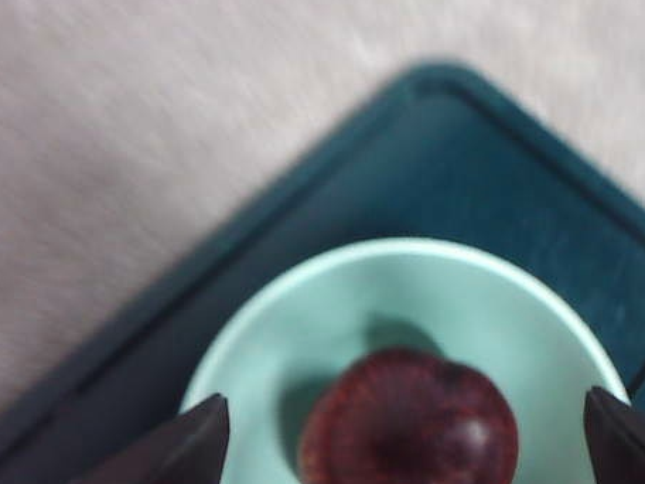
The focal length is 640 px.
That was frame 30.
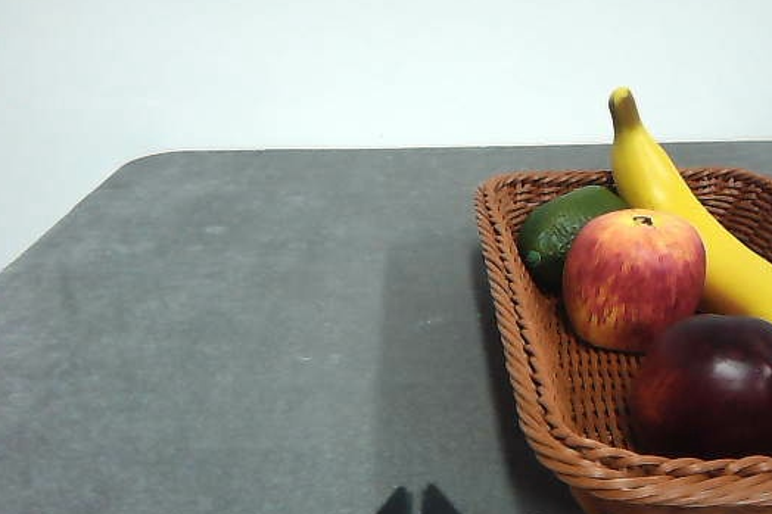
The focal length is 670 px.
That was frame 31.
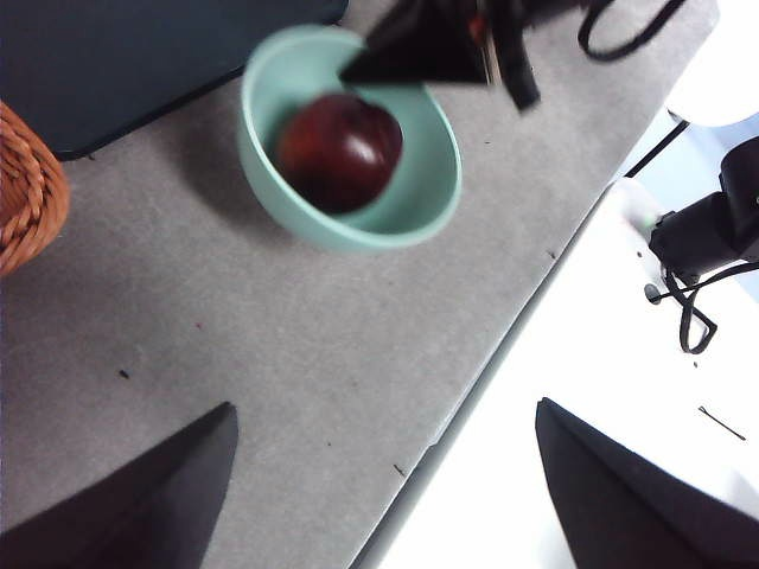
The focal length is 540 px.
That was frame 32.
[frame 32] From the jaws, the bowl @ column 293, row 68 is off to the left as seen in the photo.
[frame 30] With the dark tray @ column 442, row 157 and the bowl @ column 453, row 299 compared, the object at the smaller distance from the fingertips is the bowl.
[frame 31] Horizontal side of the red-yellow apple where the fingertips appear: left
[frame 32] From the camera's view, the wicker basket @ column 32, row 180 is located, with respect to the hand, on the left.
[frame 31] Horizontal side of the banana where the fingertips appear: left
